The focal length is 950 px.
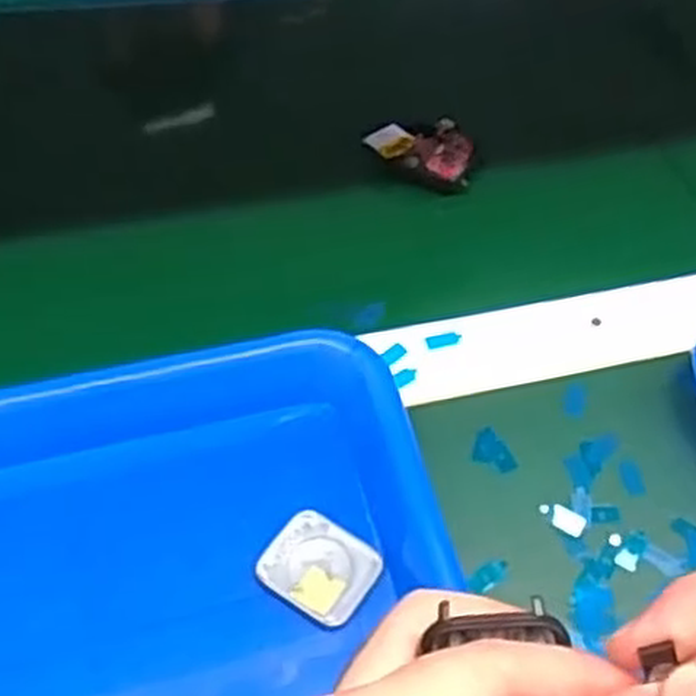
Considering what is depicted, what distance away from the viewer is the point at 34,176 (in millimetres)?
1982

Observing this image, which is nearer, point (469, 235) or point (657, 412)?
point (657, 412)

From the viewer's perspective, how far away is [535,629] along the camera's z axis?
9.22 inches

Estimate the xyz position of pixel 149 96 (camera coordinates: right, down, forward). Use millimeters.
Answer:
(-231, -294, 1127)

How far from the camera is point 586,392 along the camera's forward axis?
0.40m

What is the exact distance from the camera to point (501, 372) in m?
0.40

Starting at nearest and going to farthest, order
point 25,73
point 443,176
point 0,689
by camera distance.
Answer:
1. point 0,689
2. point 443,176
3. point 25,73

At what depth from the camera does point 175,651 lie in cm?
33.8

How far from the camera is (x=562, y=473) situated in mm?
378

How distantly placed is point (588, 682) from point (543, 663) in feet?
0.04

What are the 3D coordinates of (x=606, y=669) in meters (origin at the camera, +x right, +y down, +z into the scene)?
(0.060, 0.074, 0.217)

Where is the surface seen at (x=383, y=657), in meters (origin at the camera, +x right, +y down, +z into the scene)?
(0.009, 0.076, 0.234)

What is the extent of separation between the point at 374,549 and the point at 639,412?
13.0cm

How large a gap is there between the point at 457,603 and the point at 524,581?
0.393ft

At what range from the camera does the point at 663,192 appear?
483 millimetres

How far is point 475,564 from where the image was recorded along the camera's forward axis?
1.158 ft

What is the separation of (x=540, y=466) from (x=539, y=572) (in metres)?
0.05

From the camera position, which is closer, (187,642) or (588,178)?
(187,642)

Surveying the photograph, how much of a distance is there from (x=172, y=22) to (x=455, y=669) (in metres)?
1.00

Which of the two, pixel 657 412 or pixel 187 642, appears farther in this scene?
pixel 657 412

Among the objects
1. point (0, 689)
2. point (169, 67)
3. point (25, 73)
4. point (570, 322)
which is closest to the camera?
point (0, 689)

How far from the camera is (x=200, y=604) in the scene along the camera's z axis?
35.0 centimetres

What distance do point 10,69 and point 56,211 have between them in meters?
0.29
